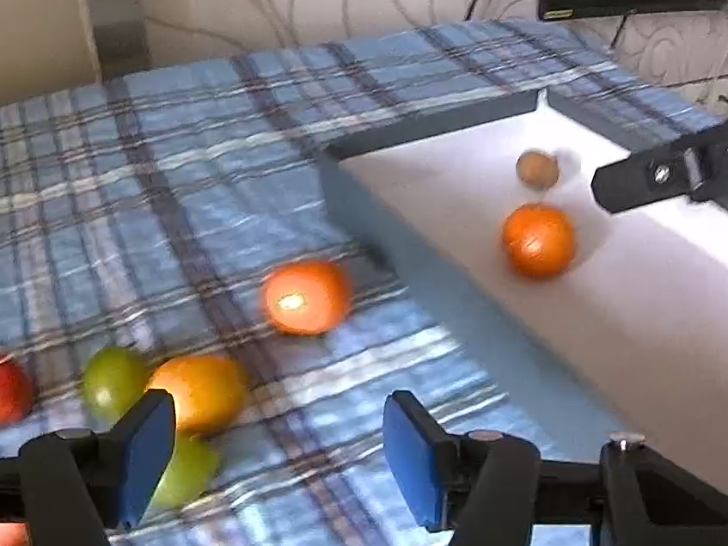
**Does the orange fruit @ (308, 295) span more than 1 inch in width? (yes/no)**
yes

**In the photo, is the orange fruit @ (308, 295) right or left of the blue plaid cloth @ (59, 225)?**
right

